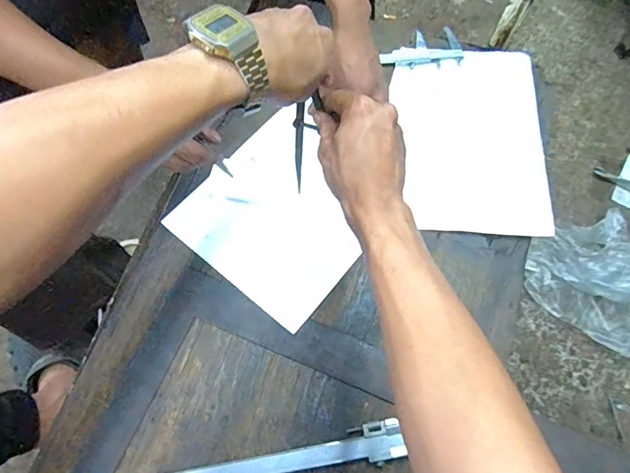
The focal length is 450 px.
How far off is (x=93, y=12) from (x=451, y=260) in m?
0.584

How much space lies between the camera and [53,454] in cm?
46.8

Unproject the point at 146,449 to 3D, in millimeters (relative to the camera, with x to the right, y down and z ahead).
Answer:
(-181, 228, 479)

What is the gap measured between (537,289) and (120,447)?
78.8 centimetres

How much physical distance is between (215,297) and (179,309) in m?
0.045

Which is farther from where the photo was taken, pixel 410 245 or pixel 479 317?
pixel 479 317

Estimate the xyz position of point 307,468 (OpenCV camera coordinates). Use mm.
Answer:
(-8, 248, 478)

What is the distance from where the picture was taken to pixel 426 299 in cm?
28.5

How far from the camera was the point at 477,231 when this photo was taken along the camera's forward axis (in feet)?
1.944

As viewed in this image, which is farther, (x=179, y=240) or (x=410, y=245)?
(x=179, y=240)

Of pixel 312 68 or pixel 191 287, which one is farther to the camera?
pixel 191 287

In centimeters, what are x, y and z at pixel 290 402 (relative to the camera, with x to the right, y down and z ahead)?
(-2.7, 18.7, 50.3)

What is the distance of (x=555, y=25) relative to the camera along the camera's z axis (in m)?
1.181

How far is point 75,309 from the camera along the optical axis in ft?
2.356

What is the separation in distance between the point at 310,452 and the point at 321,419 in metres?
0.036

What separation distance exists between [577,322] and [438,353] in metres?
0.774

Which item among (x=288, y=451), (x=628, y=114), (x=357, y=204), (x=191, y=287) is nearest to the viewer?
(x=357, y=204)

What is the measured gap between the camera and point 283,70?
0.945 ft

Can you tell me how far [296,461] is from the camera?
479 millimetres

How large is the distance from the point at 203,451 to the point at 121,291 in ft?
0.700

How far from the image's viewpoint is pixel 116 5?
62.1 cm

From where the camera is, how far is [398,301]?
29.3cm

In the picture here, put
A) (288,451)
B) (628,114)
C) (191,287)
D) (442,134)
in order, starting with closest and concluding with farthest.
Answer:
(288,451)
(191,287)
(442,134)
(628,114)
